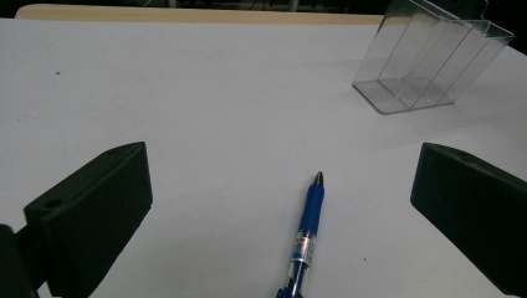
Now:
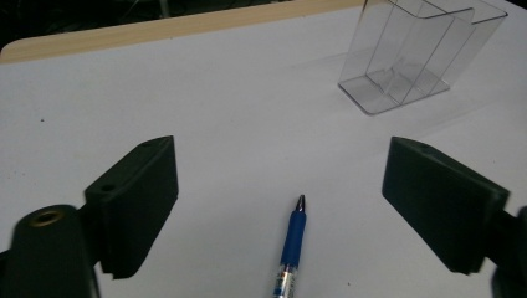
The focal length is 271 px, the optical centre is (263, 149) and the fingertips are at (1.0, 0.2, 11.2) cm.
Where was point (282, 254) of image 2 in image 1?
[300, 223]
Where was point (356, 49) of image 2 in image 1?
[370, 57]
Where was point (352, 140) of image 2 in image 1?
[366, 133]
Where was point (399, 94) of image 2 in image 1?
[409, 101]
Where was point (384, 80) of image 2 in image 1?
[395, 87]
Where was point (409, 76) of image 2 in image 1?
[418, 87]
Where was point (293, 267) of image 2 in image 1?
[313, 234]
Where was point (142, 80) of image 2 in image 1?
[163, 53]
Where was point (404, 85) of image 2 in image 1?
[413, 93]
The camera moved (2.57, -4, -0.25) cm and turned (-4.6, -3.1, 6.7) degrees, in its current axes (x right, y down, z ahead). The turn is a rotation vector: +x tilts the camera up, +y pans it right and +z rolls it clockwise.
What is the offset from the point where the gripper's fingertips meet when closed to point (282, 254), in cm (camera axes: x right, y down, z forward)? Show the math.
Same point in image 1: (300, 223)
Lens distortion: small
Without the rotation = (300, 223) rotated by (4.6, 3.1, -6.7) degrees = (321, 195)
Disparity in y = 195 − 254 = -59 px
Pixels from centre = 195 − 149 = 46 px
Depth = (focal length × move down − pixels from centre × move ahead) / disparity = (271 × (-4) − 46 × (-0.25)) / (-59) = (-1084 − (-11.5)) / (-59) = -1072.5 / (-59) = 18.2 cm
Right of the camera = (x − centre x) × depth / focal length = (282 − 263) × 18.2 / 271 = 1.3 cm
Down from the camera = (y − centre y) × depth / focal length = (254 − 149) × 18.2 / 271 = 7.1 cm
From the fingertips = (right, down, depth) − fingertips = (1.3, 7.1, 18.2) − (1.0, 0.2, 11.2) = (0.3, 6.9, 7.0) cm
Between the fingers? no
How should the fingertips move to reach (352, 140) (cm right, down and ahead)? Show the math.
Same point in image 1: (366, 133)
Lens distortion: small
Without the rotation = (366, 133) rotated by (4.6, 3.1, -6.7) degrees = (380, 97)
Disparity in y = 97 − 140 = -43 px
Pixels from centre = 97 − 149 = -52 px
Depth = (focal length × move down − pixels from centre × move ahead) / disparity = (271 × (-4) − (-52) × (-0.25)) / (-43) = (-1084 − 13) / (-43) = -1097 / (-43) = 25.5 cm
Right of the camera = (x − centre x) × depth / focal length = (352 − 263) × 25.5 / 271 = 8.4 cm
Down from the camera = (y − centre y) × depth / focal length = (140 − 149) × 25.5 / 271 = -0.8 cm
From the fingertips = (right, down, depth) − fingertips = (8.4, -0.8, 25.5) − (1.0, 0.2, 11.2) = (7.4, -1.0, 14.3) cm
Between the fingers? no
